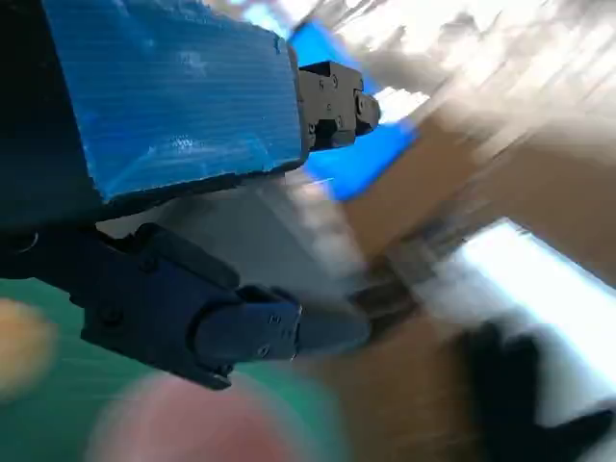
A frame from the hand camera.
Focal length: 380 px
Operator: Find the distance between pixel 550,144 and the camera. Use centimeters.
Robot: ~266.6cm
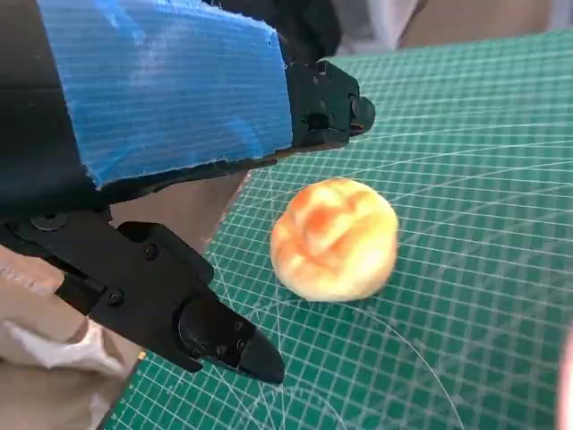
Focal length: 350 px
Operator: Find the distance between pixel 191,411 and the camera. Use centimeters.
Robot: ~20.9cm
